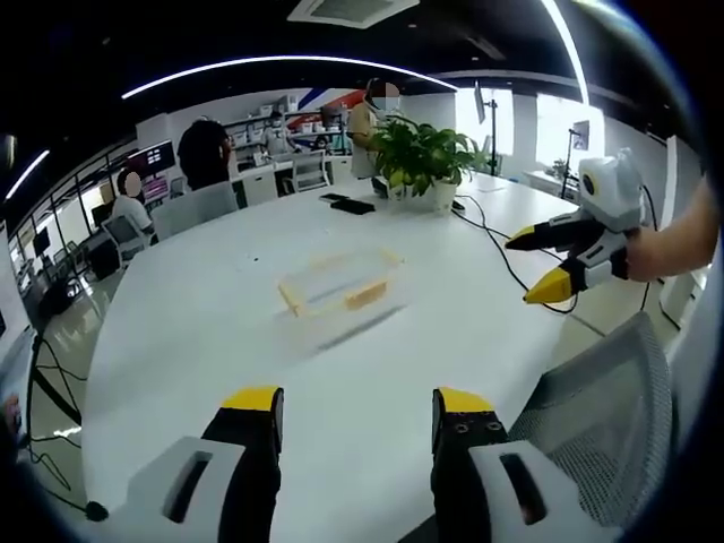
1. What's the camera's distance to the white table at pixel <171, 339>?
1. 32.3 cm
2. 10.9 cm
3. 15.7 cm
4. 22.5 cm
1
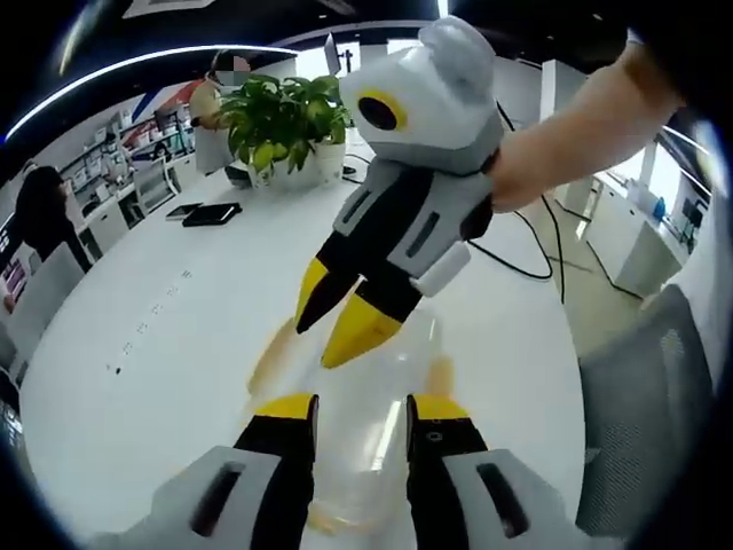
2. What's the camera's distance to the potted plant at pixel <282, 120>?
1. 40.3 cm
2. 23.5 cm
1
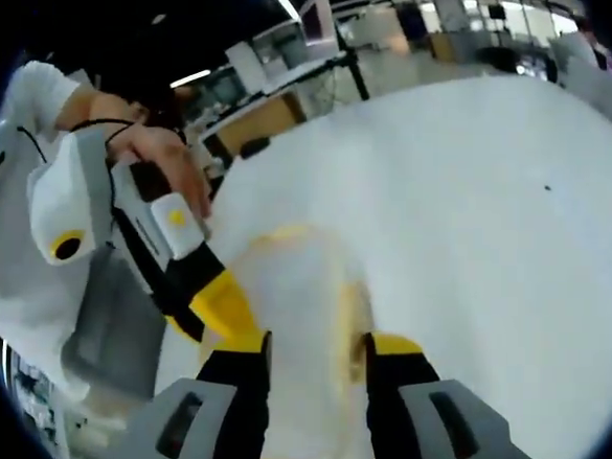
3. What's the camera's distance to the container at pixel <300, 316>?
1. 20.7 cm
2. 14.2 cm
1
